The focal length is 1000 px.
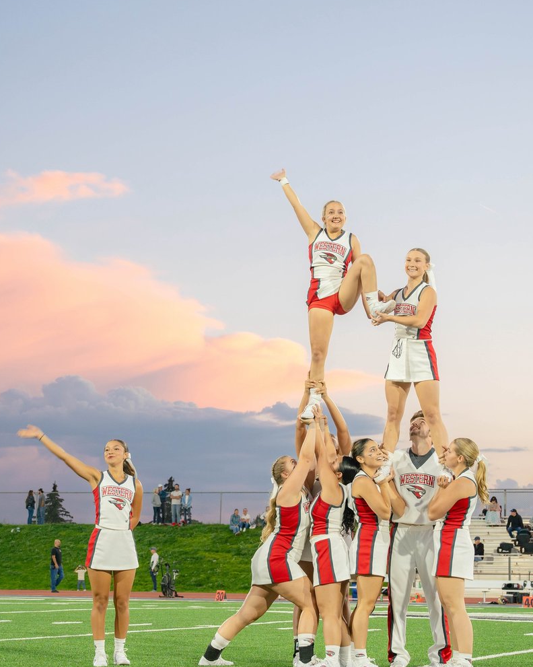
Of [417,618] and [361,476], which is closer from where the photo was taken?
[361,476]

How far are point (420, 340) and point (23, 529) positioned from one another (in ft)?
119

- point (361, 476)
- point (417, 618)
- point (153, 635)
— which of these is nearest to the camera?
point (361, 476)

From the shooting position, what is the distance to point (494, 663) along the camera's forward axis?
9.51 m

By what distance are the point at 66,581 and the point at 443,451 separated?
1176 inches

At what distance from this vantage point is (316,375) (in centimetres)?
959

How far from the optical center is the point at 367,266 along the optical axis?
9465mm

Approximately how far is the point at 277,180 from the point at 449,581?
4362 millimetres

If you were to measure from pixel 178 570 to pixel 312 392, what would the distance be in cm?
2875

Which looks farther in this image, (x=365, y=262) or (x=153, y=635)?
(x=153, y=635)

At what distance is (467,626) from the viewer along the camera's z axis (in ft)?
26.9

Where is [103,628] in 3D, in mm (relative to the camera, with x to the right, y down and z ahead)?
(-1451, 2627, 8871)

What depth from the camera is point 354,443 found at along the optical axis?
28.6 ft

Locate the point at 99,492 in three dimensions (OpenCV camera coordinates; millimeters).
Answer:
(-1486, 1417, 8910)

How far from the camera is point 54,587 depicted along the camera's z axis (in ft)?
103

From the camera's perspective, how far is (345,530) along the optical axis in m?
8.85

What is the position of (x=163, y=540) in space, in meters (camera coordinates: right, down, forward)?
(-4.09, 8.23, 39.79)

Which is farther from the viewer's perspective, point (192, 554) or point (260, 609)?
point (192, 554)

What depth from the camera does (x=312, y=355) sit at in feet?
31.6

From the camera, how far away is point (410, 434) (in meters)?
9.00

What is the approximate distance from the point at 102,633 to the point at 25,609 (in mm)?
12997

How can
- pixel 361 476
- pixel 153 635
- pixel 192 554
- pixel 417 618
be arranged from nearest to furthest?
1. pixel 361 476
2. pixel 153 635
3. pixel 417 618
4. pixel 192 554

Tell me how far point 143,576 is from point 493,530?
42.8 feet
